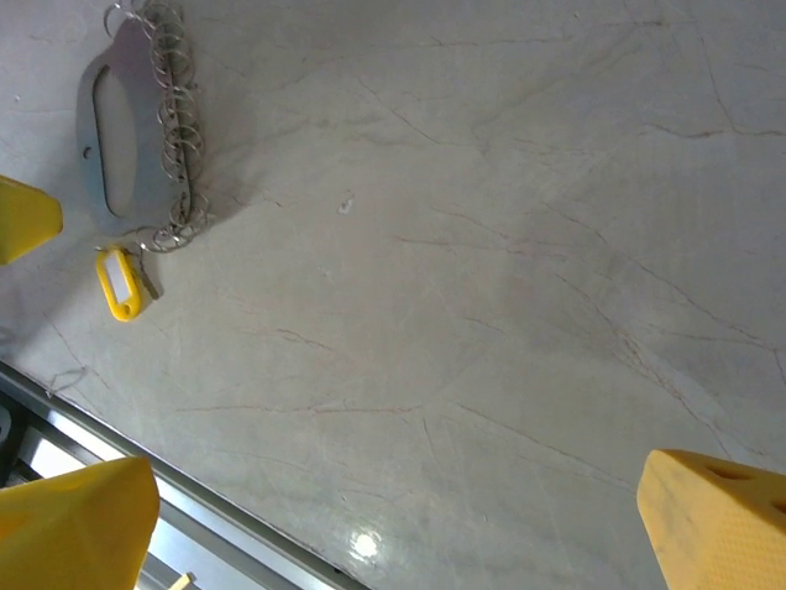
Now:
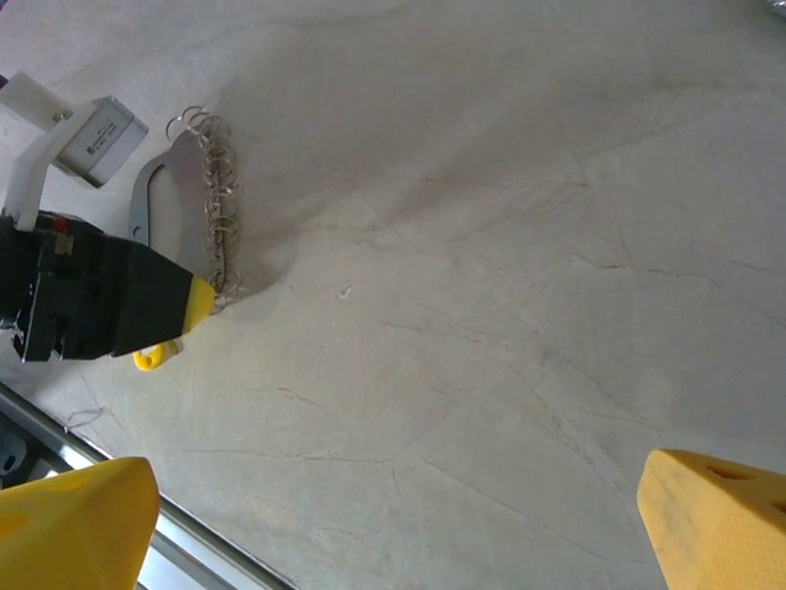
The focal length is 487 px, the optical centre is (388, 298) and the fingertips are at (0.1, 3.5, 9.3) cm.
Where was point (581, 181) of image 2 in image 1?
[654, 17]
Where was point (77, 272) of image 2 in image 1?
out of view
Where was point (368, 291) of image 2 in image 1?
[375, 200]
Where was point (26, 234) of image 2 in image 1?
out of view
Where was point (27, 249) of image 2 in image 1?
out of view
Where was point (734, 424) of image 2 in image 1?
out of view
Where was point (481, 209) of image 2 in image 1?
[514, 76]
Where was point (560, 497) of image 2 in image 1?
[639, 443]
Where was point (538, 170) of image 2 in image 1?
[591, 10]
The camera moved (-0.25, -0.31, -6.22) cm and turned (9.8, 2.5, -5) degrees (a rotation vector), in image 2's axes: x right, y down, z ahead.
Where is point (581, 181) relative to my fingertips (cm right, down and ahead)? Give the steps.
In image 1: (654, 17)
Lens distortion: small
Corrected for the turn = (654, 17) rotated by (-9.8, -2.5, 5) degrees = (627, 144)
Shift in x = 627 − 581 = 46 px
Pixels from centre = 627 − 388 = 239 px
Depth = (focal length × move right − pixels from centre × move ahead) / shift = (487 × (-0.25) − 239 × (-6.22)) / 46 = (-121.75 − (-1486.58)) / 46 = 1364.83 / 46 = 29.7 cm
Right of the camera = (x − centre x) × depth / focal length = (581 − 388) × 29.7 / 487 = 11.8 cm
Down from the camera = (y − centre y) × depth / focal length = (181 − 298) × 29.7 / 487 = -7.1 cm
From the fingertips = (right, down, depth) − fingertips = (11.8, -7.1, 29.7) − (0.1, 3.5, 9.3) = (11.7, -10.6, 20.4) cm
Would closing now pinch that exact spot? no
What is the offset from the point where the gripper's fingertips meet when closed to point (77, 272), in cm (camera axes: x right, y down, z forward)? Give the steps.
In image 1: out of view, so can't triangulate
Depth ≈ 23.3 cm
Right of the camera ≈ -15.1 cm
Down from the camera ≈ -1.2 cm
From the fingertips = (right, down, depth) − fingertips = (-15.1, -1.2, 23.3) − (0.1, 3.5, 9.3) = (-15.2, -4.7, 14.0) cm
Would closing now pinch that exact spot? no
